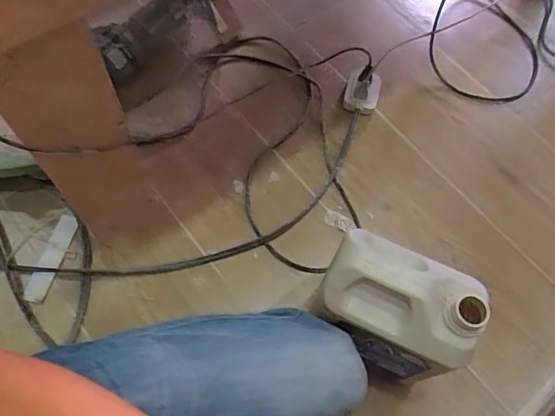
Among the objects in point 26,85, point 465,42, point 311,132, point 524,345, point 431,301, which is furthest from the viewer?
point 465,42

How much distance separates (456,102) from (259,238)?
0.48 m

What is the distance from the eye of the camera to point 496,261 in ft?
2.55

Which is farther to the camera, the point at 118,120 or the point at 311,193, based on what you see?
the point at 311,193

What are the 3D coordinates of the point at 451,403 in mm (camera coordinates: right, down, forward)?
(248, 278, 694)

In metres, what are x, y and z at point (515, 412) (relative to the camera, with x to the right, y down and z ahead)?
(0.337, 0.290, 0.689)

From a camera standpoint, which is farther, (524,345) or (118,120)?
(524,345)

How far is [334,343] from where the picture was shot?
51.7cm

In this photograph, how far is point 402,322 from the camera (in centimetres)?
52.3

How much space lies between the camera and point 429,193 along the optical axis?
32.96 inches

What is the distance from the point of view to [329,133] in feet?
2.83

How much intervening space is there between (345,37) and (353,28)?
0.090ft

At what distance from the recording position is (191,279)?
0.74m

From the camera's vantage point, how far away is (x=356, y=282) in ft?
1.71

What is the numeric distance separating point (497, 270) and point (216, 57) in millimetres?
619

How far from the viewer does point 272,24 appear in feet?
3.59

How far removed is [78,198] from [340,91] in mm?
517

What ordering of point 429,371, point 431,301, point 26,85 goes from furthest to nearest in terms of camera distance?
point 429,371
point 431,301
point 26,85

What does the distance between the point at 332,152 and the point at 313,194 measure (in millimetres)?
88

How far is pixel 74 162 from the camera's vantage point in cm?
52.8

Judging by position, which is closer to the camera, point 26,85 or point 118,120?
point 26,85

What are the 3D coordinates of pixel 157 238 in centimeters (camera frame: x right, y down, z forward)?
(-18.6, 4.8, 75.3)

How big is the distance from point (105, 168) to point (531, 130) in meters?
0.80
